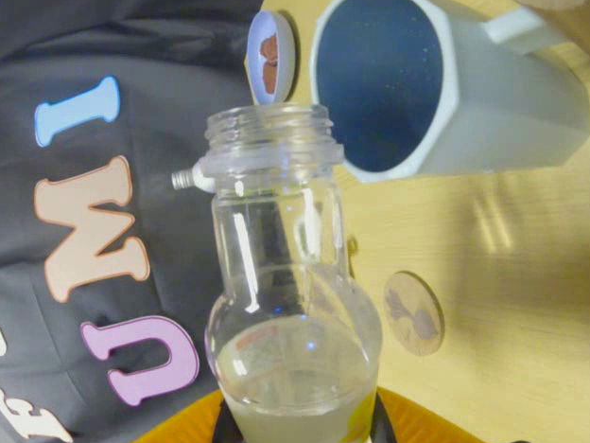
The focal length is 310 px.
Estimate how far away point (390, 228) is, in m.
0.309
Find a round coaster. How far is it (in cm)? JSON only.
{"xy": [412, 310], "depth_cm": 30.7}
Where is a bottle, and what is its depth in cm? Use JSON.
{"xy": [295, 324], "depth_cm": 9.1}
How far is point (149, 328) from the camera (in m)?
0.708
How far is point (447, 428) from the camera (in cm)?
9.7
